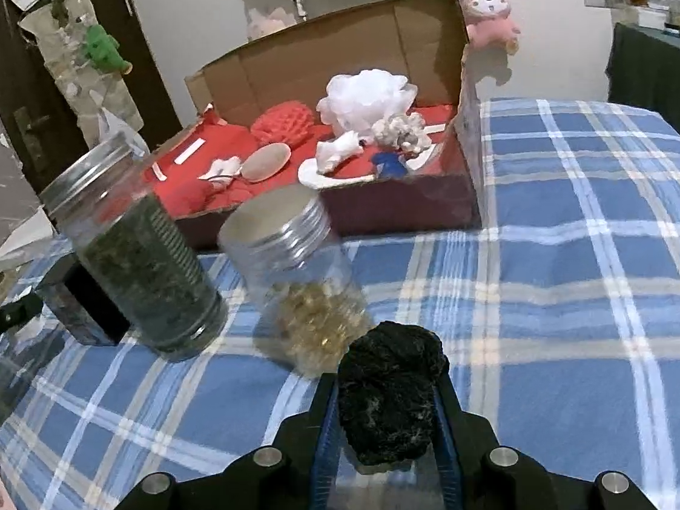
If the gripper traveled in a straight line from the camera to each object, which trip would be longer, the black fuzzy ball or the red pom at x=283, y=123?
the red pom
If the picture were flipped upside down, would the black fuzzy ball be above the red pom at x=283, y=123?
yes
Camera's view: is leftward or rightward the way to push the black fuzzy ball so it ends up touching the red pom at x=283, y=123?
leftward
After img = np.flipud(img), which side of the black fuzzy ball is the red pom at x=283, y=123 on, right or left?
left
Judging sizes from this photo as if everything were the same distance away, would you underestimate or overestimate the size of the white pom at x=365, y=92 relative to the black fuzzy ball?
underestimate
